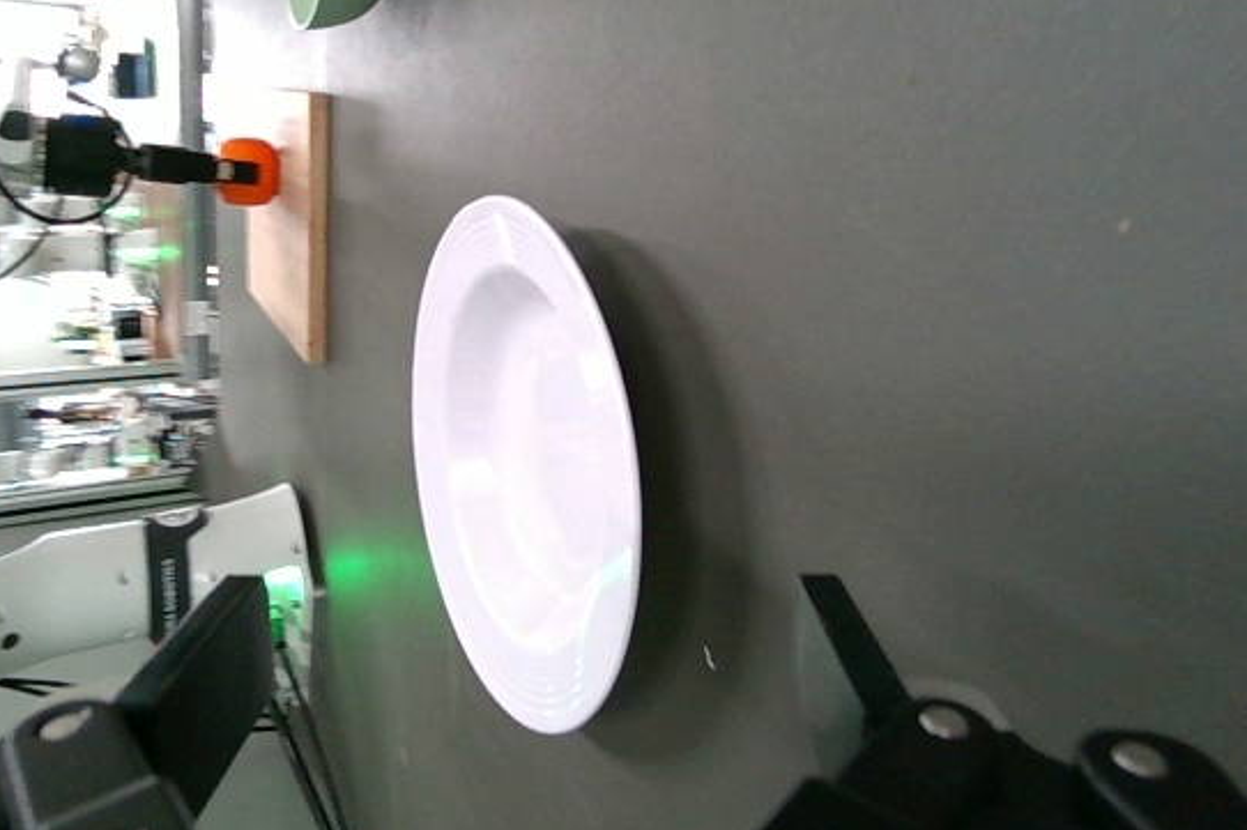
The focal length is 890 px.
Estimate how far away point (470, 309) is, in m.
0.421
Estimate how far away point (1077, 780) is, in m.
0.097
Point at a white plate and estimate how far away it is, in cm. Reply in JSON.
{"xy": [523, 424], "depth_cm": 41.1}
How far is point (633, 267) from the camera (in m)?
0.343
